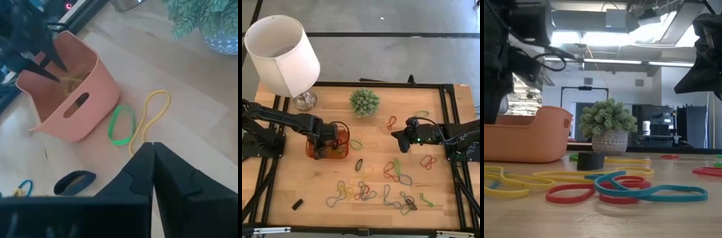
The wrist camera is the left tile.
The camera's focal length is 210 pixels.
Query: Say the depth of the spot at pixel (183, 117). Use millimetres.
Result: roughly 264 millimetres
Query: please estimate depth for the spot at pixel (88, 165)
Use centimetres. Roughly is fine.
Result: roughly 32 centimetres
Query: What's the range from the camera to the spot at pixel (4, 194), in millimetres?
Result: roughly 399 millimetres
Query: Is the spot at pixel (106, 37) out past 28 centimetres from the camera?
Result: yes
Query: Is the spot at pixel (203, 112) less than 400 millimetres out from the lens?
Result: yes
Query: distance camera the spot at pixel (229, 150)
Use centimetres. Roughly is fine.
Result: roughly 21 centimetres
